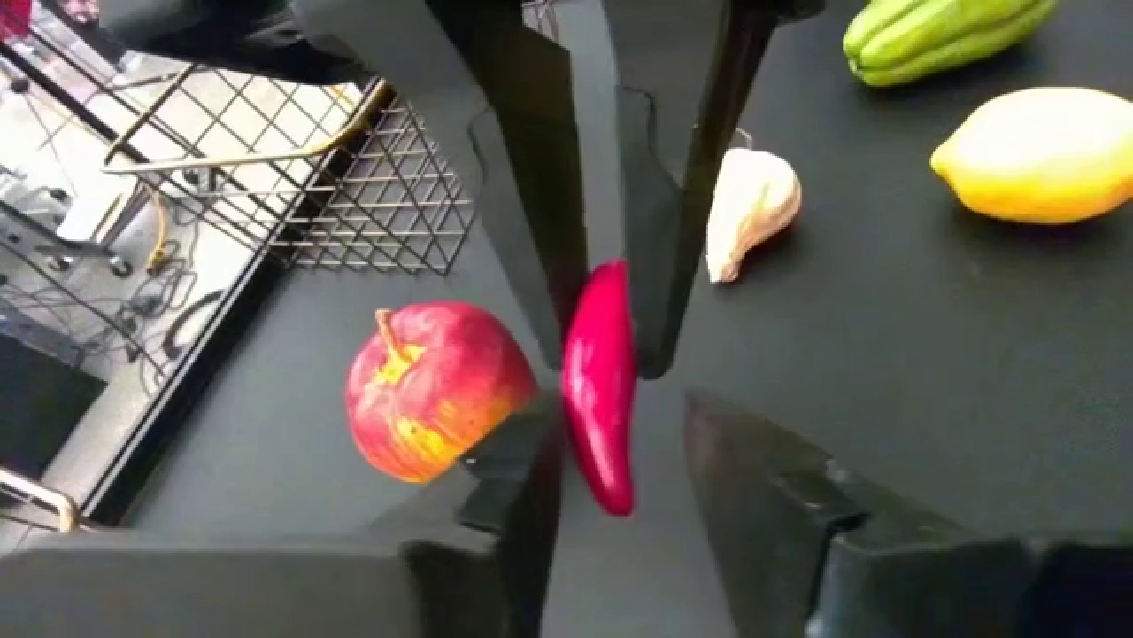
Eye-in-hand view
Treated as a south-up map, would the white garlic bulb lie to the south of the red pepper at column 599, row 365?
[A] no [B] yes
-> B
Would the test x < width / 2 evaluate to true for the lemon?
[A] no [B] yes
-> A
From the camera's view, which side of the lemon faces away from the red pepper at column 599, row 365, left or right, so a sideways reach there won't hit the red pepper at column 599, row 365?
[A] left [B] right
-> B
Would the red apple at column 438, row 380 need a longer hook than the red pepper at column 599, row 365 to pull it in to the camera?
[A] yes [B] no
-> A
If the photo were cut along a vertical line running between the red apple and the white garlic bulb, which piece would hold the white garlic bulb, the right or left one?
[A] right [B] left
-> A
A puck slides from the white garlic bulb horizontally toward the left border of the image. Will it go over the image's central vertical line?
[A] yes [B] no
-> A
